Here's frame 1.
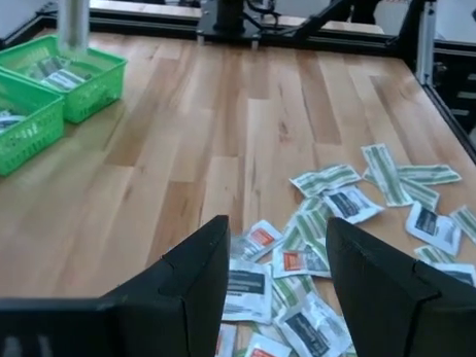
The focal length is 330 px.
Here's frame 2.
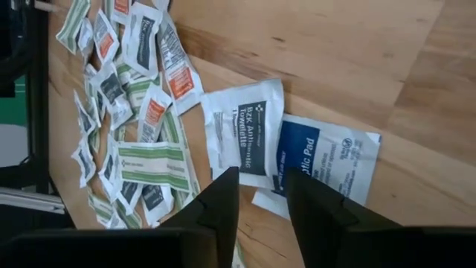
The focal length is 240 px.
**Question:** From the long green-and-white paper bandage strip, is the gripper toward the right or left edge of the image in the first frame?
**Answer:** left

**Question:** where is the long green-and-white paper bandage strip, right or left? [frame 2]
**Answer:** left

